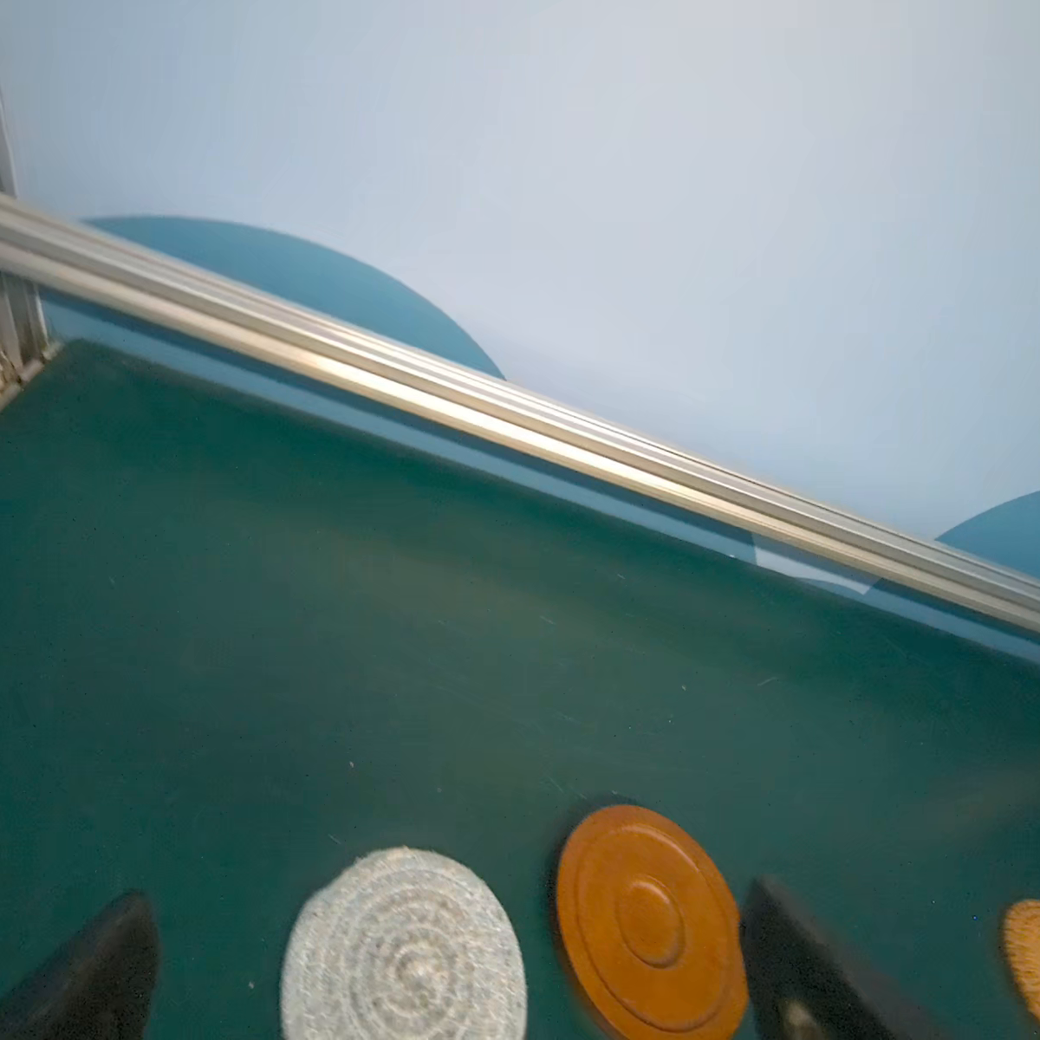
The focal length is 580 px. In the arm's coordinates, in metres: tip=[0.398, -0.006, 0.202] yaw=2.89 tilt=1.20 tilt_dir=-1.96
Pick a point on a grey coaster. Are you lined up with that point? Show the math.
Grey coaster: at (405, 945)
Where the gripper would land if lowered vertically: (279, 1034)
Error right in the image ≈ 0.049 m
Error up in the image ≈ 0.030 m
Image right, in the arm's axes = (cos(yaw), sin(yaw)) = (cos(2.89), sin(2.89)) = (-0.969, 0.249)
Image up, in the arm's axes = (-sin(yaw), cos(yaw)) = (-0.249, -0.969)
Move = error right * image right + error up * image up = 0.049 * (-0.969, 0.249) + 0.030 * (-0.249, -0.969) = (-0.055, -0.017) m
New position = tip + move = (0.398, -0.006) + (-0.055, -0.017) = (0.343, -0.023) m
Distance to move = sqrt((-0.055)^2 + (-0.017)^2) = 0.058 m
Lined up (within 0.02 m)? 0.058 >= 0.02, so no
